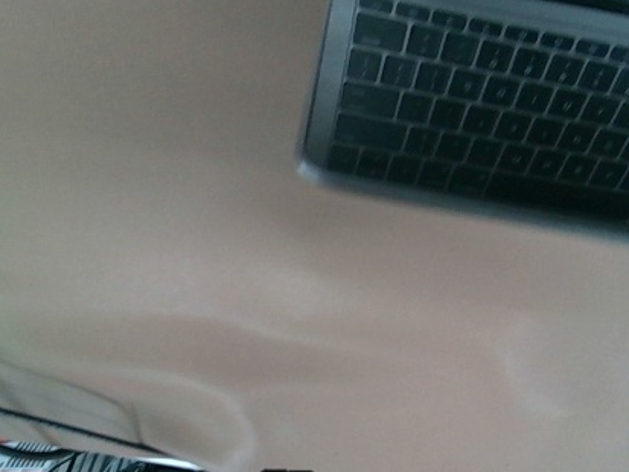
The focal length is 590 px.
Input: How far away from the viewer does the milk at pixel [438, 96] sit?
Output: not in the image
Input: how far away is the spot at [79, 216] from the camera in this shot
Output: roughly 16 inches
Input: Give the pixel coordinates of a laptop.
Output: [562, 93]
